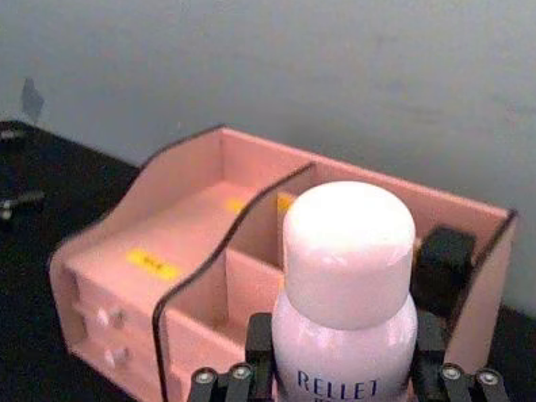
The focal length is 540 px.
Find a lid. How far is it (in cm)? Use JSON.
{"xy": [349, 229], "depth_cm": 12.6}
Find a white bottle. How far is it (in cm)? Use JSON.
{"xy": [343, 314], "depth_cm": 13.0}
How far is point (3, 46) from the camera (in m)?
0.840
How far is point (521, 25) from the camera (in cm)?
41.1
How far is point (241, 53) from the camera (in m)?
0.576
